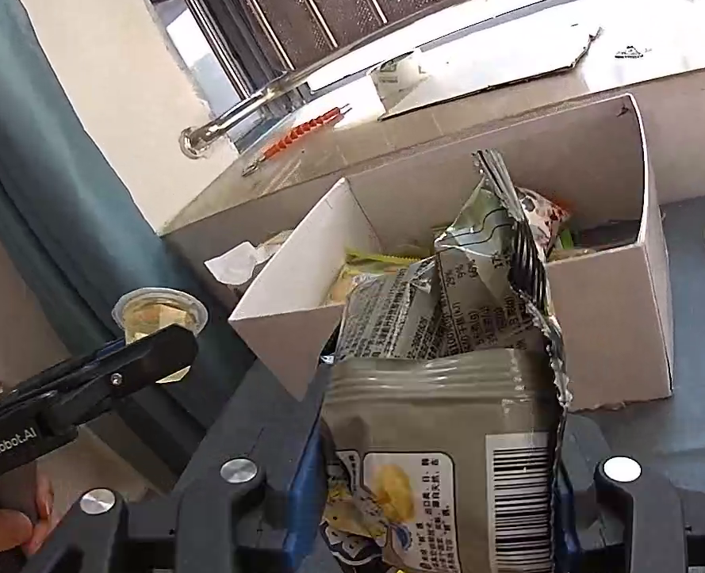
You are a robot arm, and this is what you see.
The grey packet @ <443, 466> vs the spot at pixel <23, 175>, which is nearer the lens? Going with the grey packet @ <443, 466>.
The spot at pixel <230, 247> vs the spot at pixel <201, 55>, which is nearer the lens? Going with the spot at pixel <230, 247>.
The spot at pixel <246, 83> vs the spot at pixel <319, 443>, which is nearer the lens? Going with the spot at pixel <319, 443>.
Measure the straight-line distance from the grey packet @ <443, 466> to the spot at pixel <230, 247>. Around 67.0 cm, point to point.
